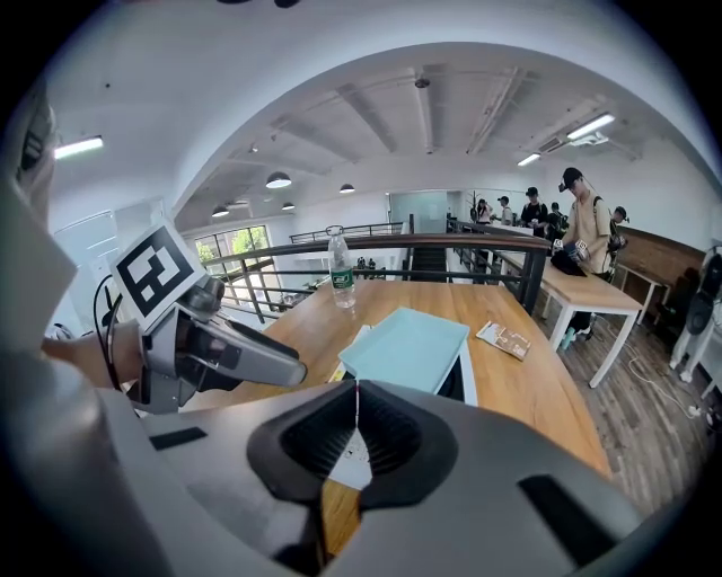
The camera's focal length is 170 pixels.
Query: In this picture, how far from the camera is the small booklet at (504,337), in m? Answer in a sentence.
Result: The camera is 0.39m from the small booklet at (504,337).
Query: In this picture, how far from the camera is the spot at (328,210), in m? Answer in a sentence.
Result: The camera is 5.89m from the spot at (328,210).
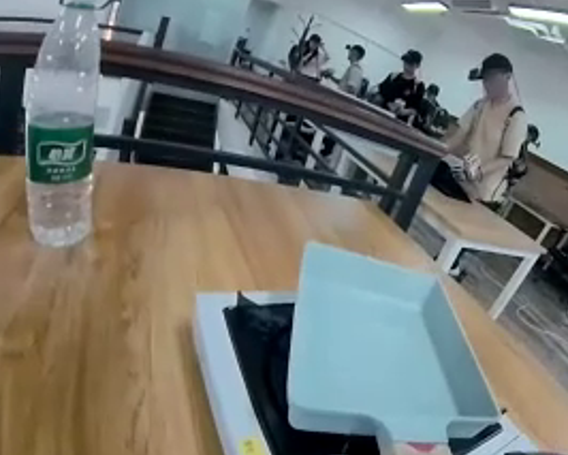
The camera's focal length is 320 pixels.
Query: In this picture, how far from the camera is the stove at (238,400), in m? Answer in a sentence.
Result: The camera is 0.23m from the stove at (238,400).
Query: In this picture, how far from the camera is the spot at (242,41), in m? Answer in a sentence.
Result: The camera is 5.58m from the spot at (242,41).
